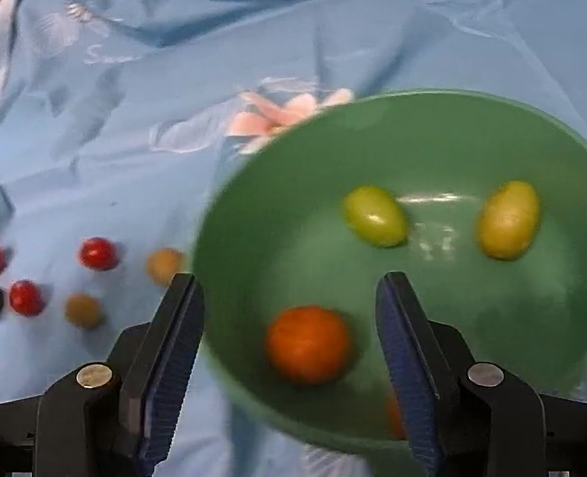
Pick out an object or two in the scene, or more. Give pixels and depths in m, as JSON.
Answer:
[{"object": "green bowl", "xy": [410, 242], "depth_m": 0.288}, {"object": "orange fruit", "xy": [309, 344], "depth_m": 0.227}, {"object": "blue flowered cloth", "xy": [570, 16], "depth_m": 0.414}]

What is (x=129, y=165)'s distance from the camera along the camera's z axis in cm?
41.4

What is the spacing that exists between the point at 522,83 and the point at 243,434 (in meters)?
0.347

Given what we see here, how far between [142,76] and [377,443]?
21.17 inches

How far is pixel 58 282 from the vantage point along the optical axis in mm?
359

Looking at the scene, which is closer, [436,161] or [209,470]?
[209,470]

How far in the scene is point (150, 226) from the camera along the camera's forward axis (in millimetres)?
371

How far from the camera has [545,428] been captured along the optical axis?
6.9 centimetres

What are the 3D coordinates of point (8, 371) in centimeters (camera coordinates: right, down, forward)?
(-21.1, 10.8, 30.6)

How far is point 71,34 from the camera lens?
0.608m

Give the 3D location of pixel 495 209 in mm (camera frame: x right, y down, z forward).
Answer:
(112, -14, 250)

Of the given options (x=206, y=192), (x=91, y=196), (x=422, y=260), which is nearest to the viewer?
(x=422, y=260)

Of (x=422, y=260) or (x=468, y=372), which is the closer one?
(x=468, y=372)

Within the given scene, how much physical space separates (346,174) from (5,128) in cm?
52.0

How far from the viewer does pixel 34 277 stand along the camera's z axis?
1.211 feet

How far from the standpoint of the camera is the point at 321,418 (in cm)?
22.2

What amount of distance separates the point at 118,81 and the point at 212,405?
47.4 centimetres

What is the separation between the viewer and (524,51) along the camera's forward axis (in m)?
0.390
